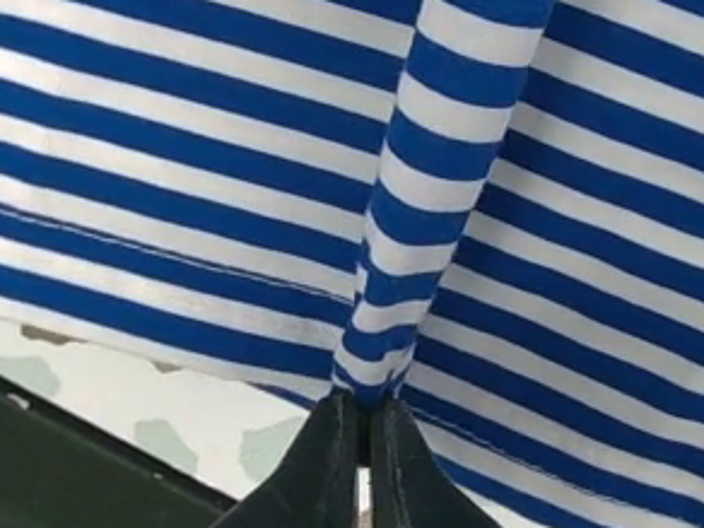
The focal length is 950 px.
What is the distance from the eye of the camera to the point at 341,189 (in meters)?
0.153

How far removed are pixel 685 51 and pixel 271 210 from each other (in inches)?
2.68

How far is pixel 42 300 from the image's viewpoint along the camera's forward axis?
17.8 cm

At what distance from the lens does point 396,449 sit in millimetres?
115

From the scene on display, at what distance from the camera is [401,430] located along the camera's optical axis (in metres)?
0.124

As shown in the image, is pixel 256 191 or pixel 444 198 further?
pixel 256 191

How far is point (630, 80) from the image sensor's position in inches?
5.20

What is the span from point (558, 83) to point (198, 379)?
0.087 metres

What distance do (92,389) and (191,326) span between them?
0.031 m

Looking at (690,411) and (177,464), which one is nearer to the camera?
(690,411)

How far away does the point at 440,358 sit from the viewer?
0.526 ft

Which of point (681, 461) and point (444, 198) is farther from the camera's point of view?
point (681, 461)

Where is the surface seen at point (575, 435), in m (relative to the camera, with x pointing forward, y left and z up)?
(0.160, -0.038, -0.029)

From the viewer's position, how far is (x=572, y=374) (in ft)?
0.509

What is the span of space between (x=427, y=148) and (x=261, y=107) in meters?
0.032

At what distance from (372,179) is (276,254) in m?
0.022

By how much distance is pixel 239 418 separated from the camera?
18.0 centimetres

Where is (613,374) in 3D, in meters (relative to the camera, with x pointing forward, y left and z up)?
(0.153, -0.043, -0.018)

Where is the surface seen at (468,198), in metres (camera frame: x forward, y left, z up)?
(0.137, -0.017, 0.009)

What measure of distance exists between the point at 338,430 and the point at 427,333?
39 millimetres

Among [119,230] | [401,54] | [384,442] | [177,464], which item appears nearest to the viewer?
[384,442]

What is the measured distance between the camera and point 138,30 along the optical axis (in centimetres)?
14.9

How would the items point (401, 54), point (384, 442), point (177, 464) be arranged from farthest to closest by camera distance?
1. point (177, 464)
2. point (401, 54)
3. point (384, 442)
